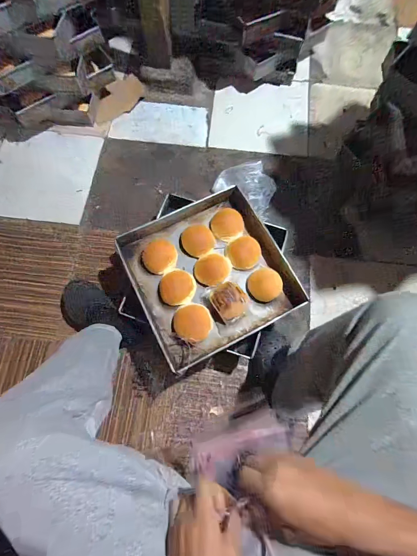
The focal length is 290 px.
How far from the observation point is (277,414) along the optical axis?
2.332ft

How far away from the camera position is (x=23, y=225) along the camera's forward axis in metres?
1.05

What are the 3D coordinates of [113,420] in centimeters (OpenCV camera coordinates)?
(-28.4, 42.7, 85.9)

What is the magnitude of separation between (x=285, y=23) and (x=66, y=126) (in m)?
0.95

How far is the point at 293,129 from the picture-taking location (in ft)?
3.81

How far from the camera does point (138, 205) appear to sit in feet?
3.94

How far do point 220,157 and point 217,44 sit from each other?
0.46 meters

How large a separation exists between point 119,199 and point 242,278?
66.4 cm

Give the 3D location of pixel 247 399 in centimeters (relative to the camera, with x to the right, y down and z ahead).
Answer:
(11.6, 36.5, 86.1)

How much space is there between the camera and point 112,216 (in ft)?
3.77

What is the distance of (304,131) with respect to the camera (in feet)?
3.79

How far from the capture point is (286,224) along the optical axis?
1049 millimetres

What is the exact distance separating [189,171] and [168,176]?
0.09 m

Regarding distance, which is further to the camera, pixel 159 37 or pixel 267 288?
pixel 159 37

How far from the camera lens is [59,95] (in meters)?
1.15

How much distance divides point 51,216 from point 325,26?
1.40 metres

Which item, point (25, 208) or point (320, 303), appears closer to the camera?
point (320, 303)

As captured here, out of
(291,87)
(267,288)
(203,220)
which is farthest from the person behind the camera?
(291,87)

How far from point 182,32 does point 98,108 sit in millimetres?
457

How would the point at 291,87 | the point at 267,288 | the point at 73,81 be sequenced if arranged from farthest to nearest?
1. the point at 291,87
2. the point at 73,81
3. the point at 267,288

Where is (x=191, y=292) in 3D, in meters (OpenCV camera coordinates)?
(-0.049, 0.041, 0.826)

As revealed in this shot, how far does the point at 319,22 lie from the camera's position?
1.23m

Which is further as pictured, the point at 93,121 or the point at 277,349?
the point at 93,121
